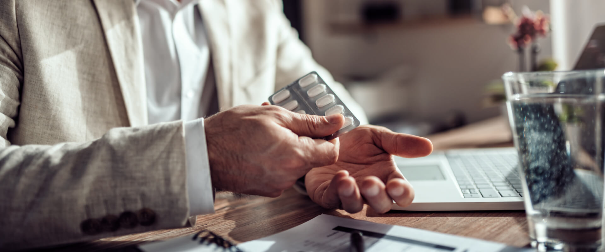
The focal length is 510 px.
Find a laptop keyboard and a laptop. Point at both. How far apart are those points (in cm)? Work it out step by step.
Laptop keyboard: pixel (486, 174), depth ≈ 56.6 cm
Laptop: pixel (464, 180), depth ≈ 54.1 cm
Offset in the image plane ≈ 3.3 cm
Depth offset = 56.6 - 54.1 = 2.5 cm
Total distance = √(offset in the image plane² + depth offset²) = √(3.3² + 2.5²) = 4.1 cm
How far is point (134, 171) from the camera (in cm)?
40.8
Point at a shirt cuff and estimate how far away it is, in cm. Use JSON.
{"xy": [198, 170], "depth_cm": 43.1}
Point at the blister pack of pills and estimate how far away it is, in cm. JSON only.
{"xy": [314, 101], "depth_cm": 51.9}
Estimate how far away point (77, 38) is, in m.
0.621
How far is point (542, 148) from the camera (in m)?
0.372
